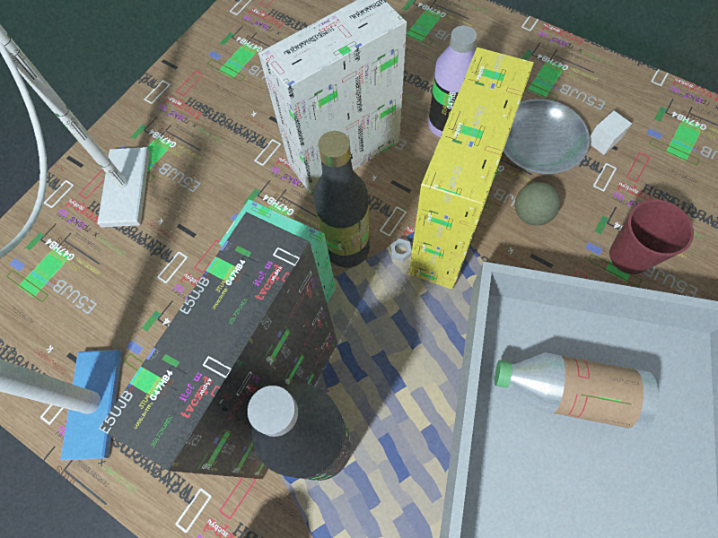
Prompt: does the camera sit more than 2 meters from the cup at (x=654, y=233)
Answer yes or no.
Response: no

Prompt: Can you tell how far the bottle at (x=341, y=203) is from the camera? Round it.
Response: 0.56 meters

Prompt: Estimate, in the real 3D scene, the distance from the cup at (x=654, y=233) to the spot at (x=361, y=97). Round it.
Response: 0.41 meters

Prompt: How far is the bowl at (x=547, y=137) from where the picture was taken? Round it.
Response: 0.77 meters

